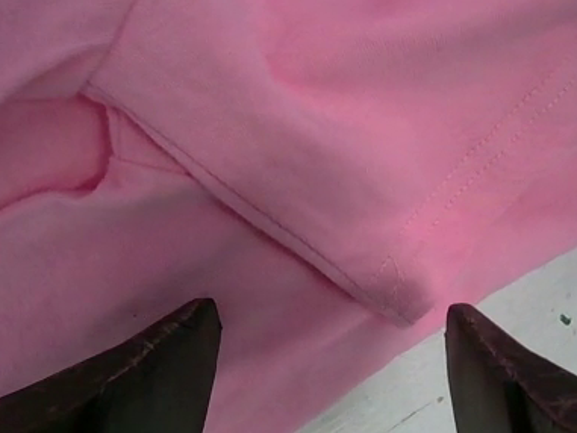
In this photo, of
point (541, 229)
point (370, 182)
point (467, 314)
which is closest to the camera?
point (467, 314)

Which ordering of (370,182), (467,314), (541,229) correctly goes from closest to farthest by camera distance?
1. (467,314)
2. (370,182)
3. (541,229)

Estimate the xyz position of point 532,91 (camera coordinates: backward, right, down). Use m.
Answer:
(-0.166, 0.070, -0.036)

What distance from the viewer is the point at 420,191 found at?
0.536 ft

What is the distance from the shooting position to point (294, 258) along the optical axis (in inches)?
6.16

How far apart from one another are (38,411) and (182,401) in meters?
0.043

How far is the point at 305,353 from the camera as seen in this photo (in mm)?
167

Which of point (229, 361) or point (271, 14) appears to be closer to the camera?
point (271, 14)

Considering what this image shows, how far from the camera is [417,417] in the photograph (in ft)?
0.669

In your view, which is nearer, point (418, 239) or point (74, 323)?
point (74, 323)

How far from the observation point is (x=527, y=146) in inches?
6.72

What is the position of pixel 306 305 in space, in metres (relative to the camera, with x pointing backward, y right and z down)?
(-0.162, 0.005, 0.024)

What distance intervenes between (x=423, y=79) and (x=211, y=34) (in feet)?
0.179

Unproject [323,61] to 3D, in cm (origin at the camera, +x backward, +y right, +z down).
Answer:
(-14.0, 0.8, -3.6)

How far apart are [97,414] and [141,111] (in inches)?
2.50

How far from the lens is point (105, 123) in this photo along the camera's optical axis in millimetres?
132

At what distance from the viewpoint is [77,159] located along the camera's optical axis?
0.433ft

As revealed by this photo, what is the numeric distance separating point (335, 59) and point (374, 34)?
0.011 m

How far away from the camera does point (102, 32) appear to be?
4.74 inches

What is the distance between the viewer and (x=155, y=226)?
0.458 feet
